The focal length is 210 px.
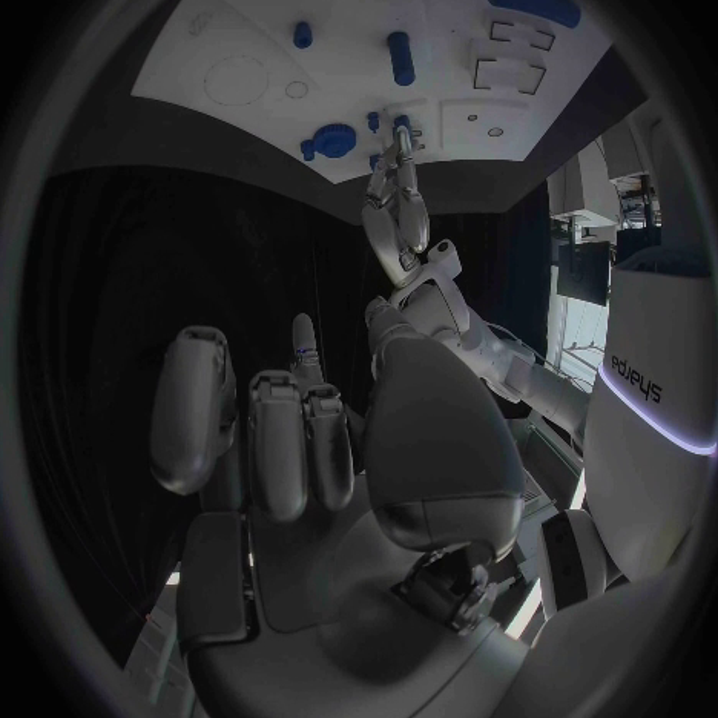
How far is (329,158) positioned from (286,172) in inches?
3.55

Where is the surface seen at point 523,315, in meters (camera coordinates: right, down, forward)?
(0.990, -0.207, 0.999)

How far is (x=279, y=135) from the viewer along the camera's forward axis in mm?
203

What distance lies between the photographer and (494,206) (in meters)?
0.518

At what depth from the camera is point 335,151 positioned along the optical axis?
23.8 centimetres

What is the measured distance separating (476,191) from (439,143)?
0.892 feet

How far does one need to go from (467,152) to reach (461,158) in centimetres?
2.6

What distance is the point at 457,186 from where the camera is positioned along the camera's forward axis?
414 millimetres

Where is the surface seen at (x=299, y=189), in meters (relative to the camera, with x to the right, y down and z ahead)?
(-0.133, -0.311, 0.399)

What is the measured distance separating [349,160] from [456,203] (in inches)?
16.63

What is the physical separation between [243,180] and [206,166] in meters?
0.090

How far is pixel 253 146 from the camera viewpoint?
0.698 feet

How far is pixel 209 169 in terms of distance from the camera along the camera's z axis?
22.2cm

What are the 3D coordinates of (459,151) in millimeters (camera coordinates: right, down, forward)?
(172, -281, 258)

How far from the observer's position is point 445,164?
0.318 metres

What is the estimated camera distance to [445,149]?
0.258 meters

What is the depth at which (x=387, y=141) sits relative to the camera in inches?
9.88

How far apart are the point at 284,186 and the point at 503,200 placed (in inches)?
23.54
